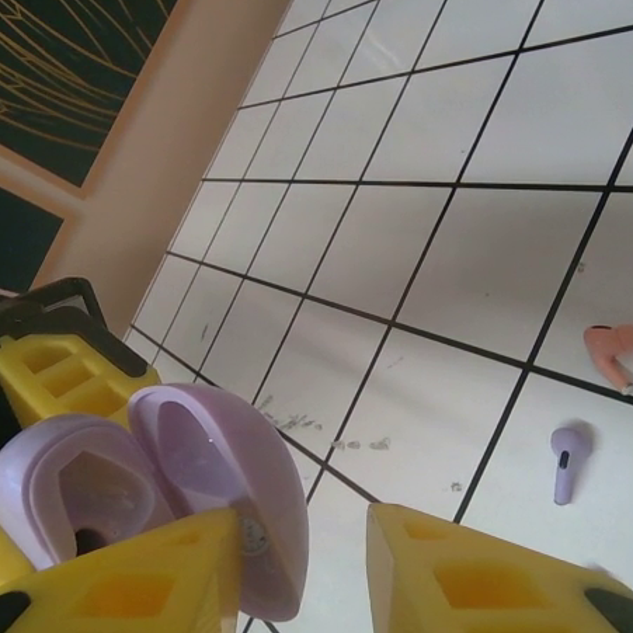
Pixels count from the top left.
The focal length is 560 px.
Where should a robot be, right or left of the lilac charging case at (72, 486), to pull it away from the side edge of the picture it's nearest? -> right
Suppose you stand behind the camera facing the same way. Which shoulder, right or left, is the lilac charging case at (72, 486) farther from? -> right
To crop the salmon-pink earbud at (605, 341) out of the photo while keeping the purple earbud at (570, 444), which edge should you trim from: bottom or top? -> top
